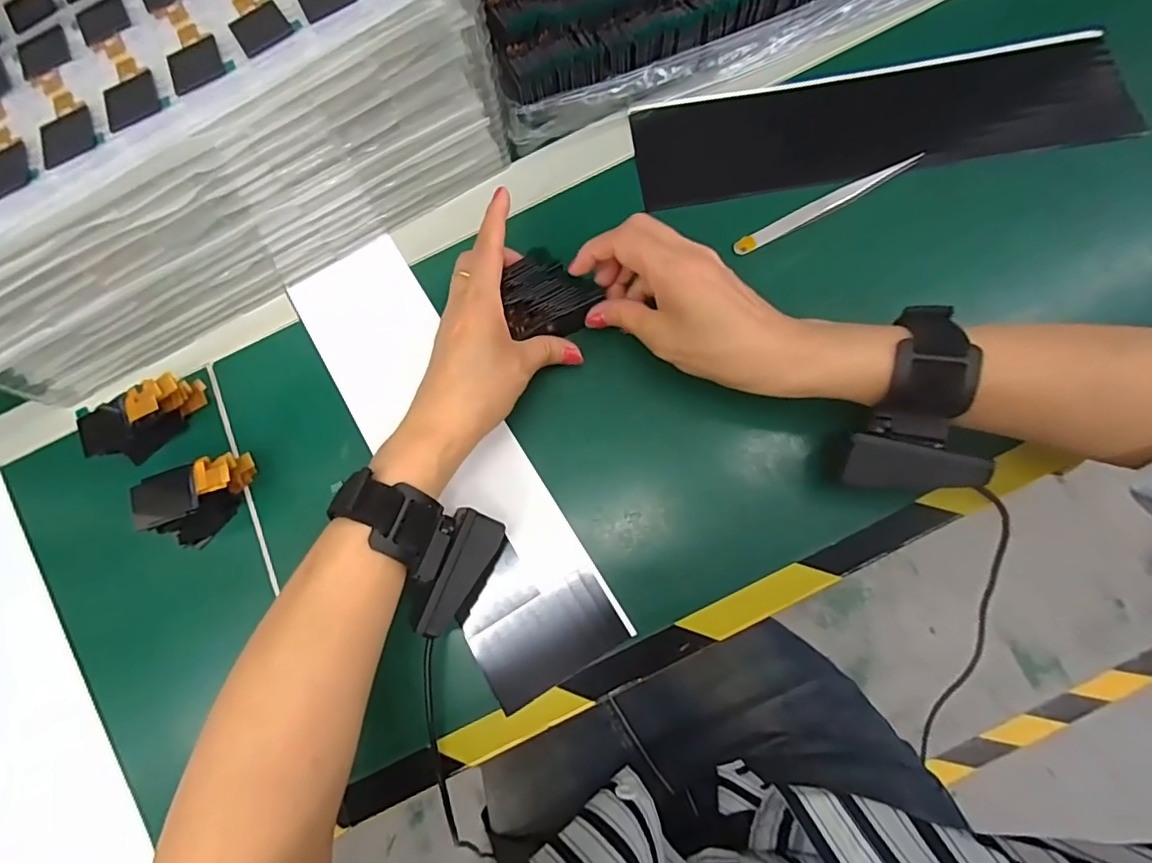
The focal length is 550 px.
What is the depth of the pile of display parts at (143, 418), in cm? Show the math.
Edges: (83, 451), (207, 386)
True size: about 9.3 cm
Apparent size = sqrt((207 - 83)^2 + (451 - 386)^2) = 140 px
Distance = focal length * true size / apparent size = 550 * 9.3 / 140 = 36.5 cm
